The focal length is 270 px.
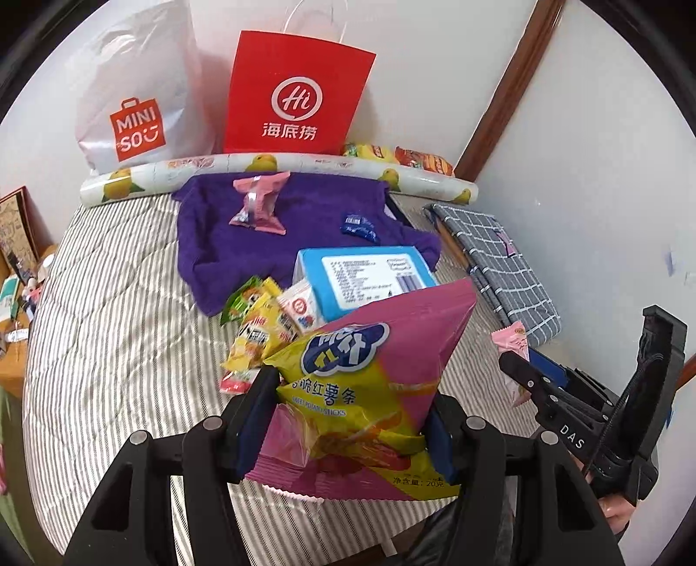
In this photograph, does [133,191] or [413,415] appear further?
[133,191]

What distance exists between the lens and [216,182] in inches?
13.91

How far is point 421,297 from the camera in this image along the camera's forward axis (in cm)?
9.6

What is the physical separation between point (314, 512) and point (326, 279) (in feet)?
0.72

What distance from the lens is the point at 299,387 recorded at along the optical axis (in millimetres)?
96

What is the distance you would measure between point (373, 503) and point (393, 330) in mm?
209

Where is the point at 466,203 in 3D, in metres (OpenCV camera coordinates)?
(0.329, -0.264, 0.623)

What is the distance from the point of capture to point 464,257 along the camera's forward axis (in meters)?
0.46

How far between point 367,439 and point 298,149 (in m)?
0.48

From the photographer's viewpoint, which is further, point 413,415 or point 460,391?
point 460,391

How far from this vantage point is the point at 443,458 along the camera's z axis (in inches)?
2.74

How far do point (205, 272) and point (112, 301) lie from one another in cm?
13.3

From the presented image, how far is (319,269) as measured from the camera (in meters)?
0.26

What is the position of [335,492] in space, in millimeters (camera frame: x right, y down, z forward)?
(-3, 82, 95)

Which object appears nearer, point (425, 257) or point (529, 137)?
point (425, 257)

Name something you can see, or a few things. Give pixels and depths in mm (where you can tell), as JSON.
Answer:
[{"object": "wooden stand", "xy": [13, 374]}, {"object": "red paper bag", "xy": [296, 96], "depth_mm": 337}, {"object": "small blue packet", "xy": [359, 226], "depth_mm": 390}, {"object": "rolled lemon-print sheet", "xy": [304, 163], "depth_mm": 405}, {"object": "pink packet", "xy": [259, 202], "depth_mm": 314}, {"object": "blue box", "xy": [361, 274], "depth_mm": 276}]

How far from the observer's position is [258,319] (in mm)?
202

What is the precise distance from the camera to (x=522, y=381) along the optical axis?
168mm
